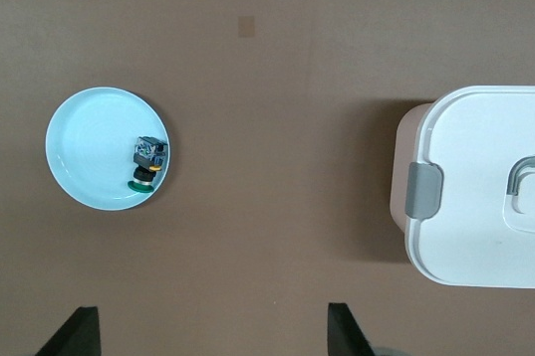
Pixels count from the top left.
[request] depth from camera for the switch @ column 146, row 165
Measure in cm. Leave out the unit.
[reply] 55.3
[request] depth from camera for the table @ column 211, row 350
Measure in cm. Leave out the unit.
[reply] 64.7
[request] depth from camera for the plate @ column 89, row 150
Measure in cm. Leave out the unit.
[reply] 58.7
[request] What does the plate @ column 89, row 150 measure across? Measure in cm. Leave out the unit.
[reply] 18.8
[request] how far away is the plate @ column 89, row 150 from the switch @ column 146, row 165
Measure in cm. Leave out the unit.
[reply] 10.5
